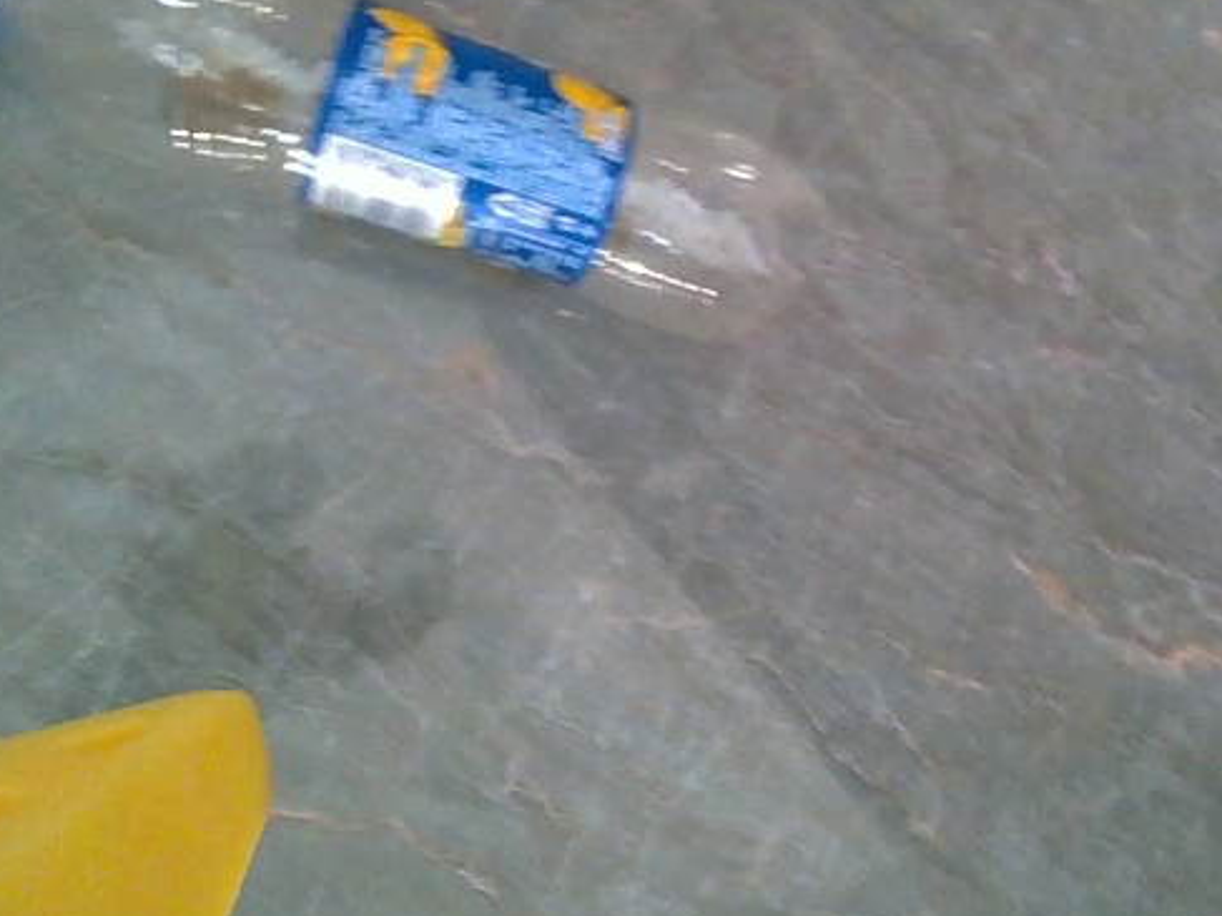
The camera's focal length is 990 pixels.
Horizontal centring requires the blue-labelled bottle to move toward the right.
To sit at the horizontal centre of the frame, the white barcode label should move right.
